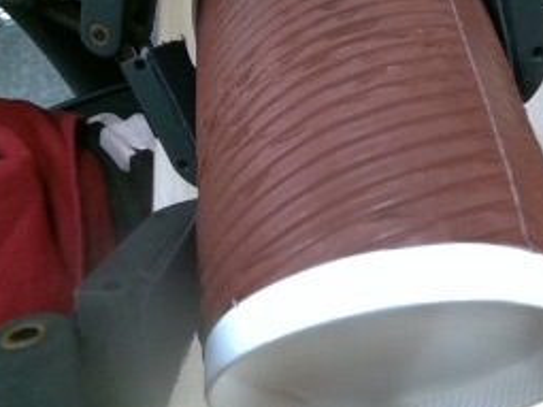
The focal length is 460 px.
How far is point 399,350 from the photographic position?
0.061 metres

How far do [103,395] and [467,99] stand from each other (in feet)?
0.216

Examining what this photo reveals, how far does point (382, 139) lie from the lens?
58 millimetres

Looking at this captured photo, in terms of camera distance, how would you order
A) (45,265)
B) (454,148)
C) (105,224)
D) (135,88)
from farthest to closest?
1. (105,224)
2. (45,265)
3. (135,88)
4. (454,148)

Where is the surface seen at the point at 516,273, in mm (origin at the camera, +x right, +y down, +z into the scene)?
(29, 8, 52)

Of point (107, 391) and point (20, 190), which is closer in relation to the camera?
point (107, 391)

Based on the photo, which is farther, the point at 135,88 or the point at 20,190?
the point at 20,190

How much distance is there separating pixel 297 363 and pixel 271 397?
14mm

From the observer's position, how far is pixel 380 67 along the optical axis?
0.208ft

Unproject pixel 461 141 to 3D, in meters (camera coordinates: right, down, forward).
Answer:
(0.025, -0.008, 0.058)

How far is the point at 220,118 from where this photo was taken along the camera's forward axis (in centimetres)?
7.6

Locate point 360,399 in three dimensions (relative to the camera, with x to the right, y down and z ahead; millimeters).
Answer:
(15, 34, 78)

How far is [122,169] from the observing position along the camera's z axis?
0.309 meters

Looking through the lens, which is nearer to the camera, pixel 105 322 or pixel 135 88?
pixel 105 322

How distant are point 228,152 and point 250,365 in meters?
0.031

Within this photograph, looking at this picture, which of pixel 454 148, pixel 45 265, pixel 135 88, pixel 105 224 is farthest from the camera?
pixel 105 224

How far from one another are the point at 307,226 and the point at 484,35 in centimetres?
4.6

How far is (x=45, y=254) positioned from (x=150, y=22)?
0.542 ft

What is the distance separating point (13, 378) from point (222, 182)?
35mm

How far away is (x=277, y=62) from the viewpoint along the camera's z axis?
70 millimetres

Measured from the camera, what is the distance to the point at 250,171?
6.6 cm

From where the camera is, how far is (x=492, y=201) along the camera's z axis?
5.5 cm

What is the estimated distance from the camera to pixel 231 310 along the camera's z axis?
61 mm
